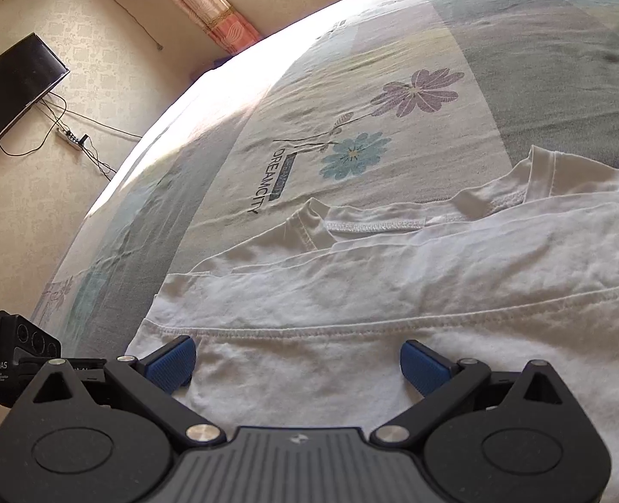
(1) Which is at a greater distance from the camera, the spot at [493, 63] or the spot at [372, 456]?
Solution: the spot at [493, 63]
(2) Can you tell how far the spot at [376, 225] is from the camera? [cm]
Solution: ~21.7 centimetres
(3) Please compute the straight-line distance between the spot at [376, 225] and the spot at [47, 125]. [cm]
Solution: ~199.6 centimetres
(4) Please determine how far apart the spot at [253, 2] and the spot at [324, 87] are. [cm]
Solution: ~231.8 centimetres
